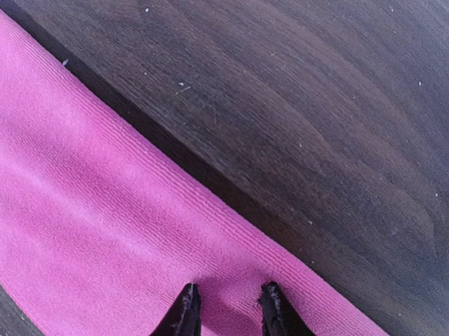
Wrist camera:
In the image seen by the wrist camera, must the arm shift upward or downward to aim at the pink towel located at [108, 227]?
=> up
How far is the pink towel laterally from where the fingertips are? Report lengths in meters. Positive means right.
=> -0.055
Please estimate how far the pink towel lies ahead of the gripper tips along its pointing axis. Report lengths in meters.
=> 0.014
